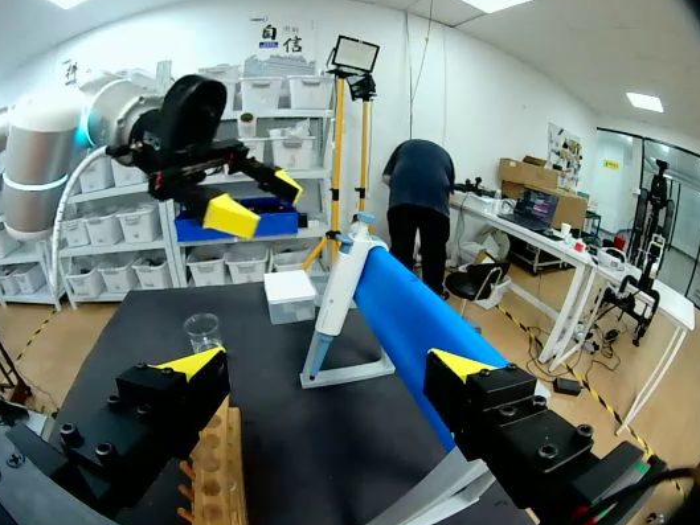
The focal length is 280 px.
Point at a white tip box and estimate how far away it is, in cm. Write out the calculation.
Location: (289, 296)
Endpoints: (266, 298), (316, 294)
Span in pixels = √((316 - 266)² + (298 - 294)²) = 50 px
Real span ≈ 10.7 cm
Depth = focal length × real span / span in pixels = 280 × 10.7 / 50 = 59.9 cm
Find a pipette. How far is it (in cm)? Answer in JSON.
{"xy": [335, 302], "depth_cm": 30.3}
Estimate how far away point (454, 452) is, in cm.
12.0
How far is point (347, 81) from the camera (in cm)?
178.4
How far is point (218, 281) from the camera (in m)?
1.965
